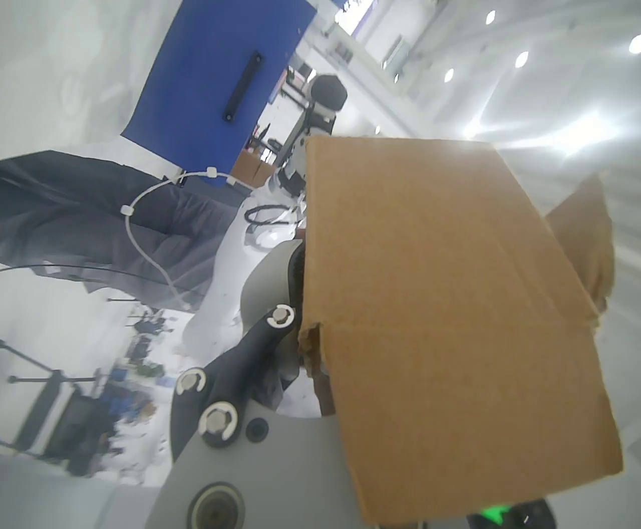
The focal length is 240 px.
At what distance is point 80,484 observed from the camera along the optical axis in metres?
0.252

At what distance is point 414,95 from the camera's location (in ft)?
20.960

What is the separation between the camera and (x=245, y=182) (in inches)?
26.81

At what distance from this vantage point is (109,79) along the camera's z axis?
281mm

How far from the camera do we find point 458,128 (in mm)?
5575

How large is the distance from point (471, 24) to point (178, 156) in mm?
7214

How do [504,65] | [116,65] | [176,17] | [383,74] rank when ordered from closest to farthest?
[116,65], [176,17], [504,65], [383,74]

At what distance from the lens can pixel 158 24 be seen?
31.3 cm

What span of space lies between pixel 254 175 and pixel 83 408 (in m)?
2.737

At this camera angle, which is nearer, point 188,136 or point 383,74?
point 188,136

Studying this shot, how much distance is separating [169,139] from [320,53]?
6604 mm

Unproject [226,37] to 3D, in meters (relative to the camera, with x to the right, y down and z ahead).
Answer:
(-0.151, -0.402, 0.402)

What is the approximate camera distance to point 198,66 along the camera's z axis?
0.411 meters

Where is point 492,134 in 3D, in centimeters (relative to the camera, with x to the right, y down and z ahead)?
(382.7, -275.0, 484.3)

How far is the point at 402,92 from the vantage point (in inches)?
229.03

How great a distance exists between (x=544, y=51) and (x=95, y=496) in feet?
21.058

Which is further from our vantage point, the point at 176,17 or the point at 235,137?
the point at 235,137

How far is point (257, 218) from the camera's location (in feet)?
1.291

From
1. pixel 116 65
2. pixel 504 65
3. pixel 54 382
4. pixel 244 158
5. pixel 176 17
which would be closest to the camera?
pixel 116 65

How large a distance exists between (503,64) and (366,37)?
3.096 metres

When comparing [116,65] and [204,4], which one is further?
[204,4]

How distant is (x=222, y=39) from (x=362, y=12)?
7.023 m

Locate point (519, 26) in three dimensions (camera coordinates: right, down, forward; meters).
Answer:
(3.629, -4.138, 3.612)
